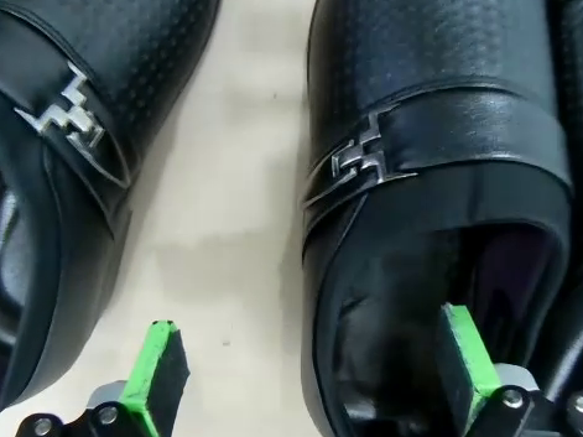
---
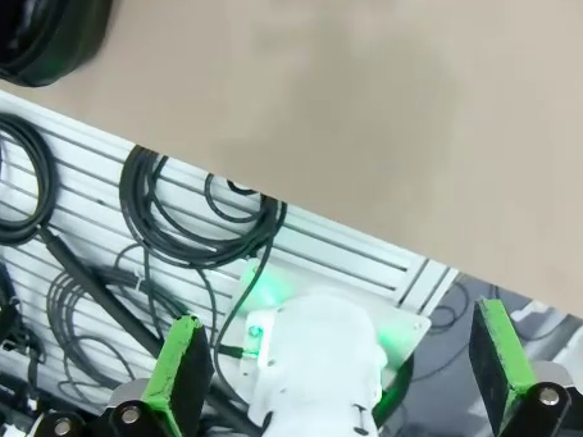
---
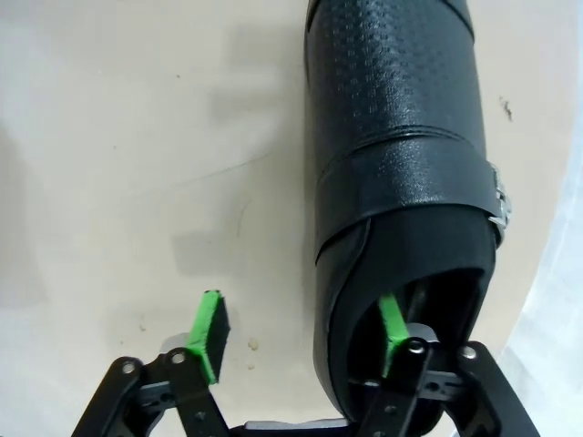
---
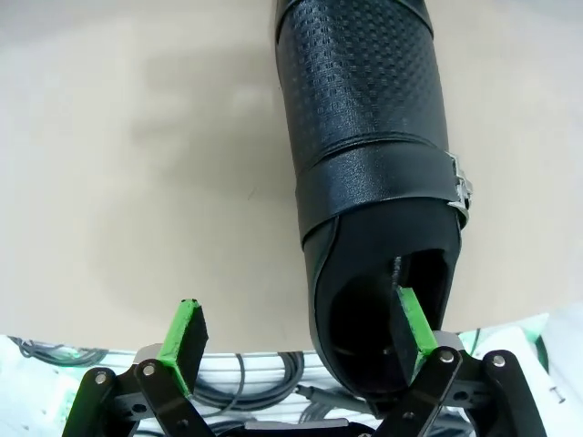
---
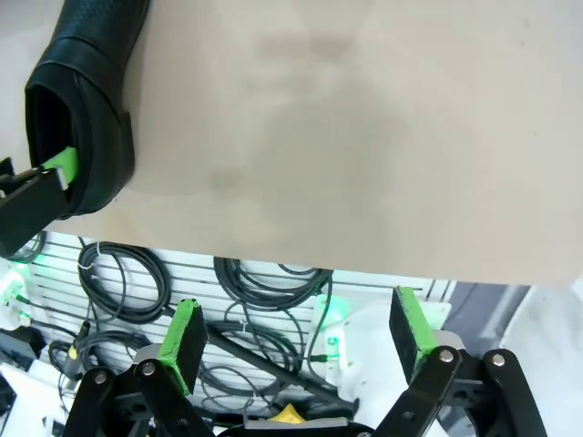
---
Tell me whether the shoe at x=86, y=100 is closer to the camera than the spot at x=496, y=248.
yes
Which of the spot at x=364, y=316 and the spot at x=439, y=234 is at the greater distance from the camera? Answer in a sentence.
Seen from the camera, of the spot at x=364, y=316 and the spot at x=439, y=234 the further one is the spot at x=364, y=316.
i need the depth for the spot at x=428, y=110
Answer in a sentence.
The distance from the camera to the spot at x=428, y=110 comes out to 258 mm.
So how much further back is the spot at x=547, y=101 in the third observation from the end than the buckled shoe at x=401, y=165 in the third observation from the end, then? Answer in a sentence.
The depth offset of the spot at x=547, y=101 in the third observation from the end relative to the buckled shoe at x=401, y=165 in the third observation from the end is 70 mm.
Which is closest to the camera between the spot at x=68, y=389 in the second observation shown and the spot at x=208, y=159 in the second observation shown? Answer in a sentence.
Checking the spot at x=68, y=389 in the second observation shown against the spot at x=208, y=159 in the second observation shown, the one with less depth is the spot at x=208, y=159 in the second observation shown.
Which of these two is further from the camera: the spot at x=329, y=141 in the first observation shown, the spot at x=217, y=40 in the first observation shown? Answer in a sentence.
Comparing the spot at x=329, y=141 in the first observation shown with the spot at x=217, y=40 in the first observation shown, the object at greater depth is the spot at x=217, y=40 in the first observation shown.
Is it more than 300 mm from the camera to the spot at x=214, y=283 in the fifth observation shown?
yes
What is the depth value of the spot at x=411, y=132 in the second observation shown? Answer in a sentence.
The range from the camera to the spot at x=411, y=132 in the second observation shown is 316 mm.
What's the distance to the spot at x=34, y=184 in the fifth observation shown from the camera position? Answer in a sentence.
The distance between the lens and the spot at x=34, y=184 in the fifth observation shown is 158 mm.
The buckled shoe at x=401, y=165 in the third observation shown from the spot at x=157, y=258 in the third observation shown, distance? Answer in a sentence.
The straight-line distance between the buckled shoe at x=401, y=165 in the third observation shown and the spot at x=157, y=258 in the third observation shown is 150 mm.
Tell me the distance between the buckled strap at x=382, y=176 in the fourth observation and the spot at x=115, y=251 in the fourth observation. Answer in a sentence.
Measured in 3D, the distance from the buckled strap at x=382, y=176 in the fourth observation to the spot at x=115, y=251 in the fourth observation is 178 mm.
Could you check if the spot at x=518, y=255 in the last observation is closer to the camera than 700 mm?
yes
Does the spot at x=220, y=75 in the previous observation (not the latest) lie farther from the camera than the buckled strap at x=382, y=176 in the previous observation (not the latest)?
yes
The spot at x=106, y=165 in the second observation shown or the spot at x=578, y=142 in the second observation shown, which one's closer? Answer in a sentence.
Of the two, the spot at x=578, y=142 in the second observation shown and the spot at x=106, y=165 in the second observation shown, the one nearest the camera is the spot at x=578, y=142 in the second observation shown.
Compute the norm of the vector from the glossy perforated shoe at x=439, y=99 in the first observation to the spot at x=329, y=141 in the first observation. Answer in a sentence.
The glossy perforated shoe at x=439, y=99 in the first observation and the spot at x=329, y=141 in the first observation are 38 mm apart.
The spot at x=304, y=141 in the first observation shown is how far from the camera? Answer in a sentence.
The spot at x=304, y=141 in the first observation shown appears at a camera distance of 193 mm.
